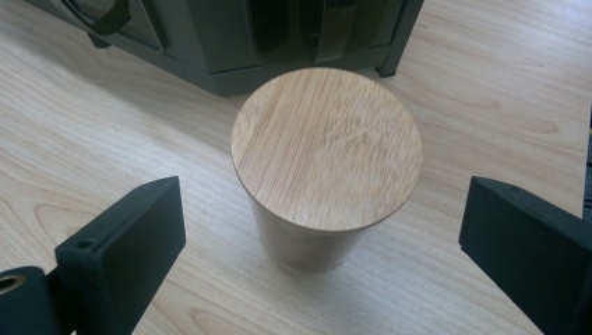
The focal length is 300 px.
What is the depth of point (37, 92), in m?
0.21
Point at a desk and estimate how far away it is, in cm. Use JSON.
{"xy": [105, 131], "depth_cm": 19.6}
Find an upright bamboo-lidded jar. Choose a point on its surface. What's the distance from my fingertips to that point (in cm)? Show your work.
Where the fingertips would meet: at (319, 185), depth: about 11.2 cm
Upright bamboo-lidded jar: at (326, 150), depth: about 9.8 cm
Ahead = object depth - fingertip depth = 9.8 - 11.2 = -1.4 cm
Right of the fingertips: about 0.1 cm
Down from the fingertips: about -1.2 cm
Straight-line distance = sqrt(ahead^2 + right^2 + down^2) = sqrt((-1.4)^2 + 0.1^2 + (-1.2)^2) = 1.8 cm
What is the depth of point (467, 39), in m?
0.25
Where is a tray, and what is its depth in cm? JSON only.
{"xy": [210, 42], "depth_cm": 16.6}
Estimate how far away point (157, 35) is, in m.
0.17
